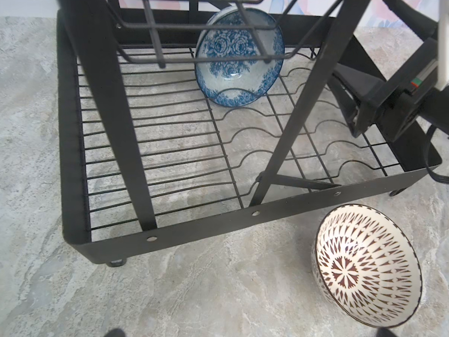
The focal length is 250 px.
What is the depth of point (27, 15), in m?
0.369
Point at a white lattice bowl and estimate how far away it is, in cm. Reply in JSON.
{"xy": [367, 272], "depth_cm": 28.9}
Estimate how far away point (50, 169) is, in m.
0.277
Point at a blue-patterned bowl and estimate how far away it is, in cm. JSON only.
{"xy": [237, 81], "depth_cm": 36.8}
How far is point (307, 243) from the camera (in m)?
0.306
